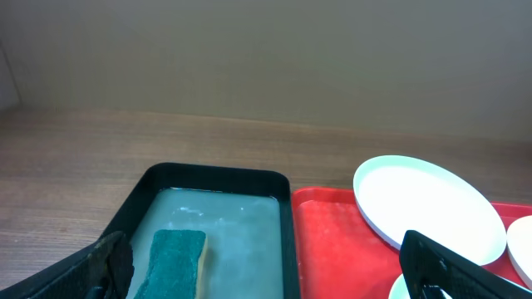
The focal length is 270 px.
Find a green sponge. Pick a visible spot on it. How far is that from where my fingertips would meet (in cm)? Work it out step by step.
Where the fingertips would meet: at (263, 245), depth: about 9.5 cm
Green sponge: at (178, 250), depth: about 26.1 cm
Forward = object depth - fingertip depth = 26.1 - 9.5 = 16.6 cm
Right of the fingertips: about -8.4 cm
Down from the fingertips: about 6.4 cm
Total distance = sqrt(forward^2 + right^2 + down^2) = sqrt(16.6^2 + (-8.4)^2 + 6.4^2) = 19.7 cm
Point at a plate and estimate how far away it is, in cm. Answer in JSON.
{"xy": [412, 196], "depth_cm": 40.4}
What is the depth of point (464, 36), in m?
0.522
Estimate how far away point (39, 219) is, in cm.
31.9
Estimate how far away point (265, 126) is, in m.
0.609
